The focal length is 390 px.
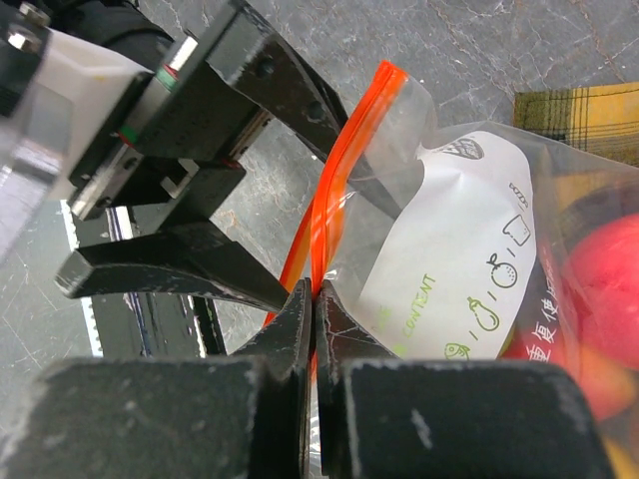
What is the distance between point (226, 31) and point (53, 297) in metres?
0.392

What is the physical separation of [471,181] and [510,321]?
0.167ft

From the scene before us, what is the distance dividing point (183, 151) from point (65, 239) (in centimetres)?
31.7

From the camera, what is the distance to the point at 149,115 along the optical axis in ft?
0.420

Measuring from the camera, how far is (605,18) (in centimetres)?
24.5

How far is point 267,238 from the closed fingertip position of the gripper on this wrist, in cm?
17.8

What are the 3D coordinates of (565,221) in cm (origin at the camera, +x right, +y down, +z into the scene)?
(15.1, -1.2, 23.7)

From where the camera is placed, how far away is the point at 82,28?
6.11 inches

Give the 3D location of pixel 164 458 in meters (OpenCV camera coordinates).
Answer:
(-0.012, 0.016, 0.029)

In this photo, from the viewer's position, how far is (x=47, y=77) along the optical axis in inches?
3.97

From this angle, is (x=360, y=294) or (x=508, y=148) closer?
(x=360, y=294)

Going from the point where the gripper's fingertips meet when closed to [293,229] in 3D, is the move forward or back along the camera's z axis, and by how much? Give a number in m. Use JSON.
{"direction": "forward", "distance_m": 0.165}

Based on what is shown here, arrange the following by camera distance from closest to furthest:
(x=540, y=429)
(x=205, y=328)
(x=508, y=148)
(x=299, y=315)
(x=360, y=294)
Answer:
(x=540, y=429), (x=299, y=315), (x=360, y=294), (x=508, y=148), (x=205, y=328)

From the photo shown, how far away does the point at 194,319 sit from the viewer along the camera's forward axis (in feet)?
1.129

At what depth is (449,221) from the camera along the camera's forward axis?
0.139m

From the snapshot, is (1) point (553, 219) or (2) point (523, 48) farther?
(2) point (523, 48)

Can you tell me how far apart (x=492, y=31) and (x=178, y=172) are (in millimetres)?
233

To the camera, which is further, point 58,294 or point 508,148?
point 58,294

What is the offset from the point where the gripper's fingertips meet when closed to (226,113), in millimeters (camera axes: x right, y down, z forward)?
(-35, -68, 5)

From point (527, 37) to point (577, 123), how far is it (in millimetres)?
68

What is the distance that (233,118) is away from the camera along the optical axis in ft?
0.531

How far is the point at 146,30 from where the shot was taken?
165 mm

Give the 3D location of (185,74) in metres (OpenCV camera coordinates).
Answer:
(-0.043, -0.053, 0.123)

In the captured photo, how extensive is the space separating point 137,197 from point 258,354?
0.129 m

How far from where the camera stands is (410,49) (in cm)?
28.5

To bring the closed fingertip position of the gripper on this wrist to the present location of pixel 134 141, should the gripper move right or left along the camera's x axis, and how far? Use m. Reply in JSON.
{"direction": "left", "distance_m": 0.061}

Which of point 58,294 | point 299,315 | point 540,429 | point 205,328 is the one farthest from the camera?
point 58,294
